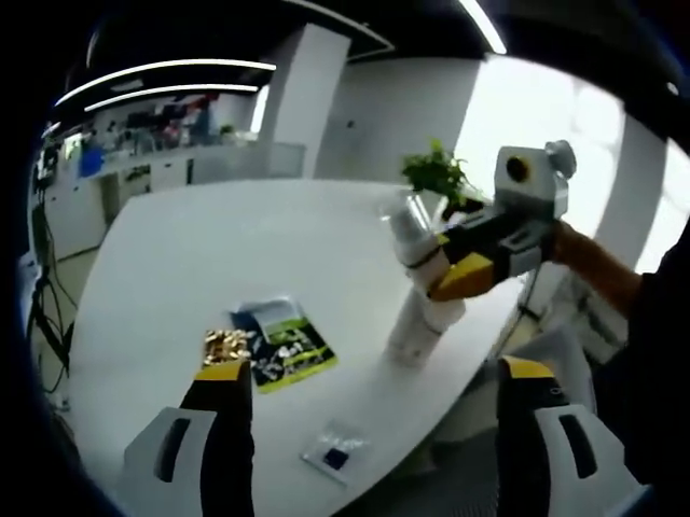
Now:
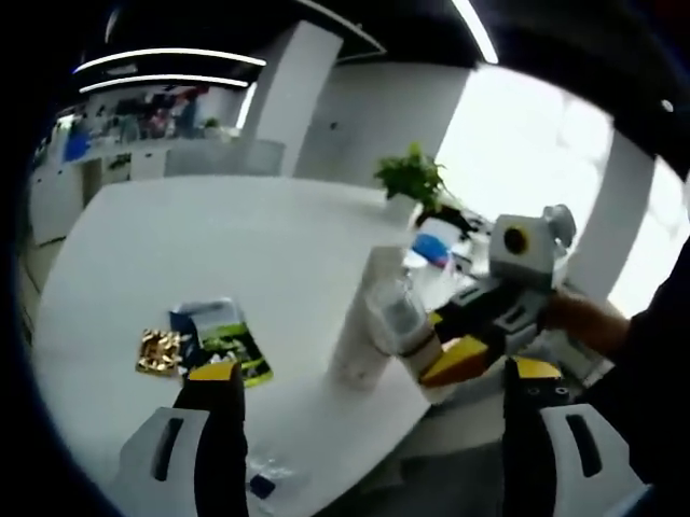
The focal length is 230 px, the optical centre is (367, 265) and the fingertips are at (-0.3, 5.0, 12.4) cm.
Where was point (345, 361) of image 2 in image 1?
[402, 342]
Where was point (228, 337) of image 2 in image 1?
[291, 331]
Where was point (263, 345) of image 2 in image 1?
[325, 334]
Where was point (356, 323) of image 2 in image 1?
[411, 308]
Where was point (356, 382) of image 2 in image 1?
[412, 360]
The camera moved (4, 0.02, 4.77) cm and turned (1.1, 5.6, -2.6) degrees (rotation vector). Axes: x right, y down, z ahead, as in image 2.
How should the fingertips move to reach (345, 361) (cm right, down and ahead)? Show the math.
In image 1: (402, 342)
Lens distortion: too large to triangulate
Estimated depth: about 25.1 cm
Right of the camera: about -2.5 cm
Down from the camera: about 11.2 cm
From the fingertips = (right, down, depth) - fingertips = (-2.5, 11.2, 25.1) - (-0.3, 5.0, 12.4) = (-2.2, 6.2, 12.7) cm
Would closing now pinch that exact spot? no
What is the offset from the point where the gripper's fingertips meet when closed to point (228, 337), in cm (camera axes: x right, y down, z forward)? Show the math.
In image 1: (291, 331)
Lens distortion: too large to triangulate
Estimated depth: about 25.2 cm
Right of the camera: about -18.4 cm
Down from the camera: about 9.6 cm
From the fingertips = (right, down, depth) - fingertips = (-18.4, 9.6, 25.2) - (-0.3, 5.0, 12.4) = (-18.1, 4.6, 12.8) cm
Would closing now pinch that exact spot? no
